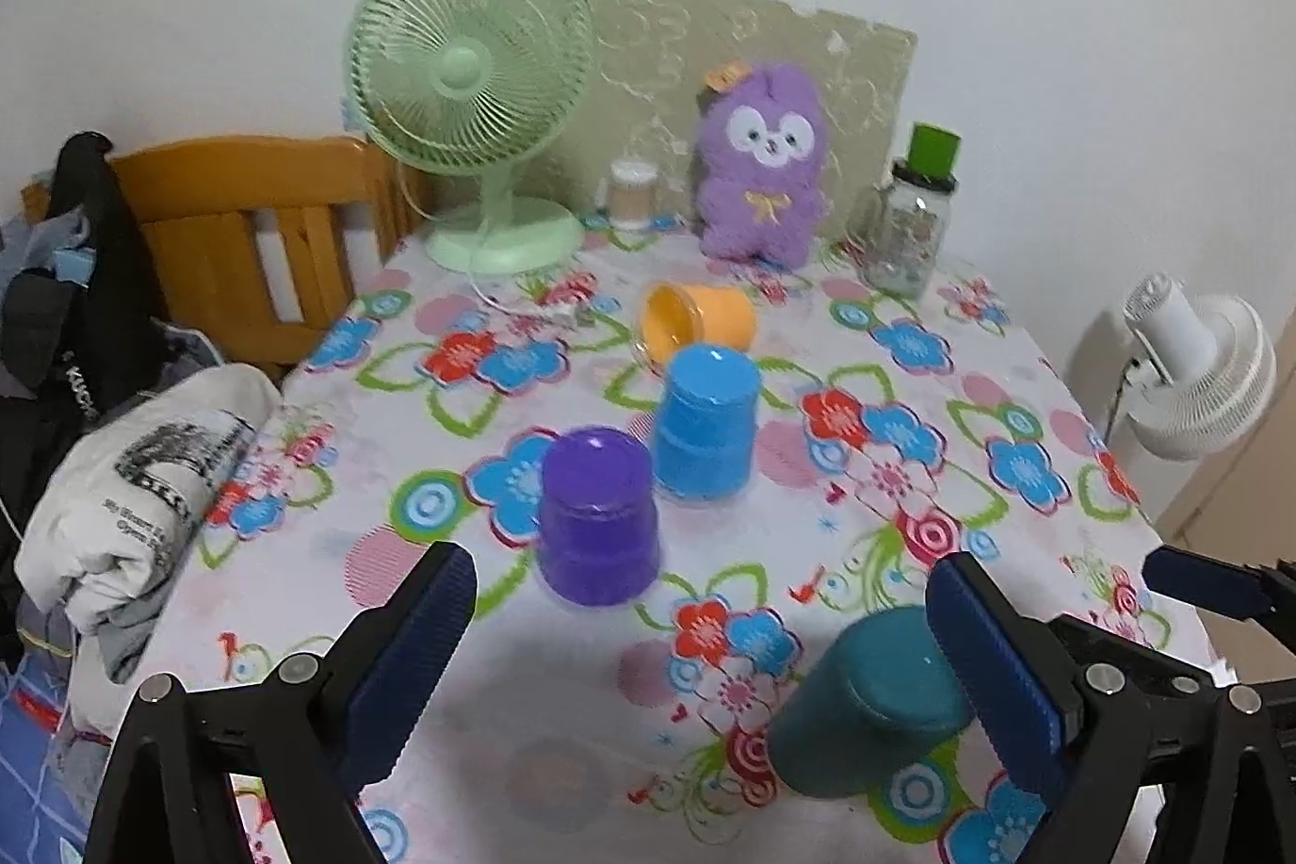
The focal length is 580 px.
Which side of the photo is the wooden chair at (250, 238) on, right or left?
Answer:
Left
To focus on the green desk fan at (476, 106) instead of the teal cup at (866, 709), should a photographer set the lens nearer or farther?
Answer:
Farther
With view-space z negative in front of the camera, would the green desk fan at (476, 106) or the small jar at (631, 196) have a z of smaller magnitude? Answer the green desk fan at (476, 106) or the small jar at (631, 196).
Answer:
The green desk fan
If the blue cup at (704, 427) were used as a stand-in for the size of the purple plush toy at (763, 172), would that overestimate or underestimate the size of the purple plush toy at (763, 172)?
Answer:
Underestimate
